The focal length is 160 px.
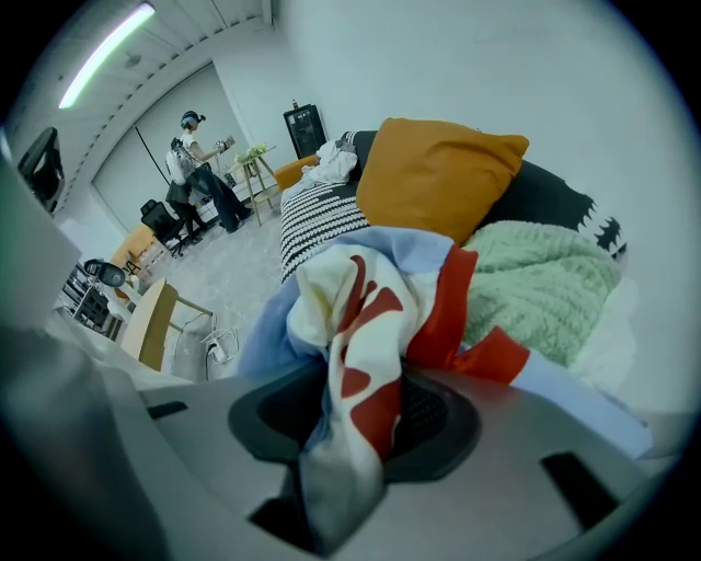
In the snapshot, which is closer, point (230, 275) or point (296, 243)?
point (296, 243)

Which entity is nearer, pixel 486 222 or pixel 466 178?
pixel 466 178

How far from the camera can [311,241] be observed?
56.5 cm

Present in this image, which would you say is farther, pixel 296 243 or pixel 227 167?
pixel 227 167

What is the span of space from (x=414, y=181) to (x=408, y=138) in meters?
0.120

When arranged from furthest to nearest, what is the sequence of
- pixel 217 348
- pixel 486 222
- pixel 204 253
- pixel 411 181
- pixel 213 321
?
pixel 204 253 → pixel 213 321 → pixel 217 348 → pixel 411 181 → pixel 486 222

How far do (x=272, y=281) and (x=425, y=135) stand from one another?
109.2cm

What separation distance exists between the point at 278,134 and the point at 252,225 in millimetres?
1291

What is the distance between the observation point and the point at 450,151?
197 millimetres

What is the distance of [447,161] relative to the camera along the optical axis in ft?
0.680

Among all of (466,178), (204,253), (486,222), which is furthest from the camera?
(204,253)

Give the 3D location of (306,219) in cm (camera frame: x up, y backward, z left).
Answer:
(26.0, -68.9, 20.1)

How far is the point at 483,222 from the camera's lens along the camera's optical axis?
0.243 meters

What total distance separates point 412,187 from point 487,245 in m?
0.178

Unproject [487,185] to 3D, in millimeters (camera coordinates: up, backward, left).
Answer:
(140, -186, -206)

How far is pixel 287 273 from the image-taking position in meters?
0.527

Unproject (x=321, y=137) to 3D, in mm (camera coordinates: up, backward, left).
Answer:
(1564, -1478, 335)

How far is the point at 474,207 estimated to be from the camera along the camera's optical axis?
0.219 metres

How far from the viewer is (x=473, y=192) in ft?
0.669

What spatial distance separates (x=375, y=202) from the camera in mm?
453

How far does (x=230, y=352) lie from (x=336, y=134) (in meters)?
1.876

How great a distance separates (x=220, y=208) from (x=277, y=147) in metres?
1.115

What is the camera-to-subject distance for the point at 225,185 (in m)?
1.514
